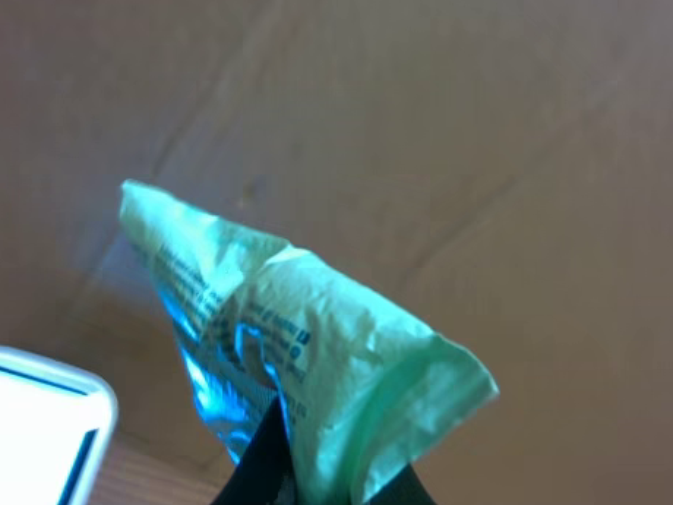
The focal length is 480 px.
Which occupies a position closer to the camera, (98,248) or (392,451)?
(392,451)

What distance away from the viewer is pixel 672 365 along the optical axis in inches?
11.22

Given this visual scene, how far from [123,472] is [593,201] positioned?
342 mm

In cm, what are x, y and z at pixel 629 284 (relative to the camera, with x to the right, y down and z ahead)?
(15.9, 1.7, 25.7)

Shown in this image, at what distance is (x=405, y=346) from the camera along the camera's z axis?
73 millimetres

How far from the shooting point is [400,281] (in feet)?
0.866

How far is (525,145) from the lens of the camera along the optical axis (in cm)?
22.0

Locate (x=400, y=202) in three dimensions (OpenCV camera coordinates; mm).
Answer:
(32, -25, 239)

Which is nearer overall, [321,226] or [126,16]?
[126,16]

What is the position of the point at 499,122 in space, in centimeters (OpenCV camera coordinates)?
(7.4, -5.9, 21.5)

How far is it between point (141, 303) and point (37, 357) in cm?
5.9

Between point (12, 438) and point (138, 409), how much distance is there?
0.109 meters

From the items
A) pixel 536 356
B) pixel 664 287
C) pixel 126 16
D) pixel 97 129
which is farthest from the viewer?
pixel 536 356

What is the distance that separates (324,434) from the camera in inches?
2.71

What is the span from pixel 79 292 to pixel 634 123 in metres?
0.306

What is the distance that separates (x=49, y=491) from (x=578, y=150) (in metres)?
0.299

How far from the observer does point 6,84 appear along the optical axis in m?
0.219

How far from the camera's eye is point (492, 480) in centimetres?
35.1

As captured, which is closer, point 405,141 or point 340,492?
point 340,492

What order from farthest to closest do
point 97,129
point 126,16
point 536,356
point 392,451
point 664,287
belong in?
point 536,356
point 664,287
point 97,129
point 126,16
point 392,451

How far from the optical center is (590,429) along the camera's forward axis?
31.7 cm

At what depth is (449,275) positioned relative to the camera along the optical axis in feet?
0.854

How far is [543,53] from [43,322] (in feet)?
1.037
